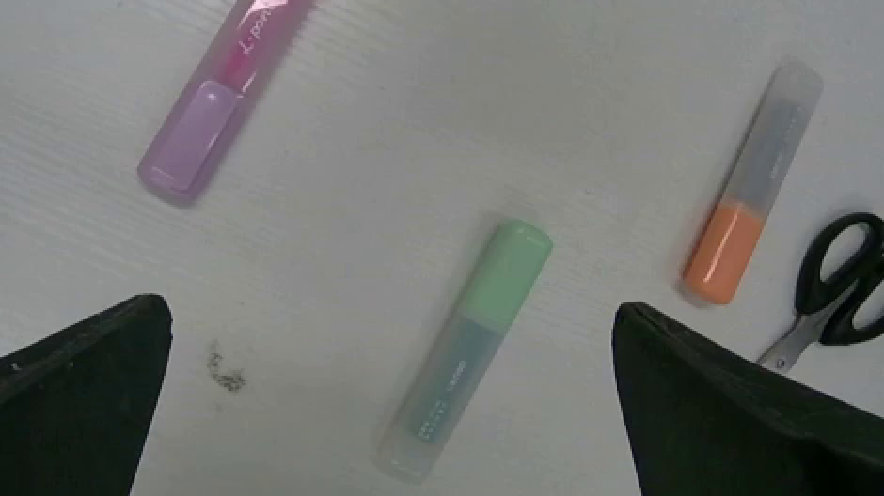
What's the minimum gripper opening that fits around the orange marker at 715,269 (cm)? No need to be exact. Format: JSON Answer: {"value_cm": 2}
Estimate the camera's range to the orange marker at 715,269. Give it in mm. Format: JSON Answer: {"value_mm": 326}
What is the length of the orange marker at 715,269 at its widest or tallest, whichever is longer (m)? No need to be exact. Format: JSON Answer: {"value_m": 0.12}
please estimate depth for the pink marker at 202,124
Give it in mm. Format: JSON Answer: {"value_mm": 263}
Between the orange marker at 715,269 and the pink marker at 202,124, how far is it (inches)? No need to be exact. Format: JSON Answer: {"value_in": 9}
